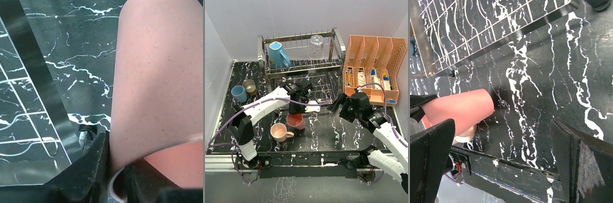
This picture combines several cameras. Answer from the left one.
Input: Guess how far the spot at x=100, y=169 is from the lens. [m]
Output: 0.096m
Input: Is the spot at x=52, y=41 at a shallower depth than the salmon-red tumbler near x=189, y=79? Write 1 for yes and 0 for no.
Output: 0
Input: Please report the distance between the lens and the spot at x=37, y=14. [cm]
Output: 22.9cm
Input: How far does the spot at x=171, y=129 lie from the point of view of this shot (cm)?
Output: 9.0cm
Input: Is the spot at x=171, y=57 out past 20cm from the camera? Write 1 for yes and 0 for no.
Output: 0
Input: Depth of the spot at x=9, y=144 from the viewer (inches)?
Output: 13.9in
